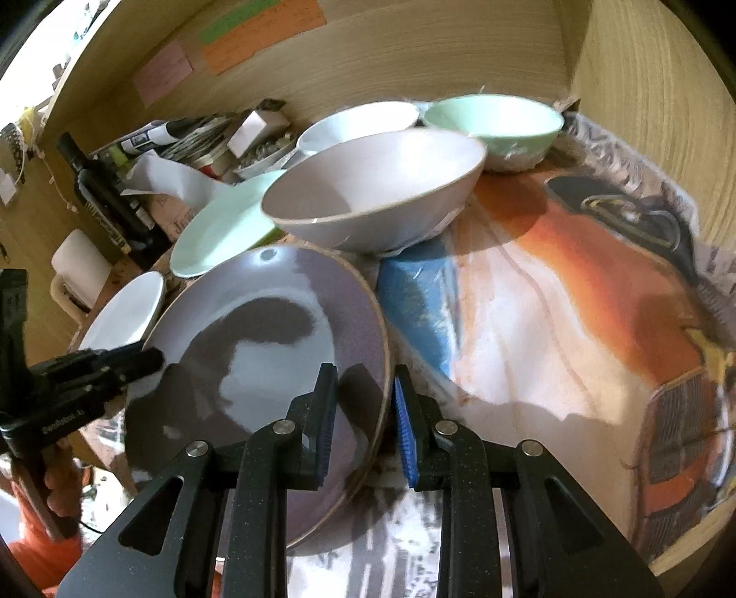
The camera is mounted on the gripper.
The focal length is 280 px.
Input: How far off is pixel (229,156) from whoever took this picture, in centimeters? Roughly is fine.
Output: Approx. 35 cm
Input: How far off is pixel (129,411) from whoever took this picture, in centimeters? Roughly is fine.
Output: Approx. 14 cm
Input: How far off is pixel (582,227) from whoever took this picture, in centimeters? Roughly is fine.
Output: Approx. 14 cm
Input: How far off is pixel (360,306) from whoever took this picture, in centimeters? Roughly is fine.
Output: Approx. 14 cm
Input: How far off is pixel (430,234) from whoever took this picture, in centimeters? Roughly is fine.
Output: Approx. 16 cm
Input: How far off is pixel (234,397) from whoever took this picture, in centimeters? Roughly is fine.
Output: Approx. 15 cm
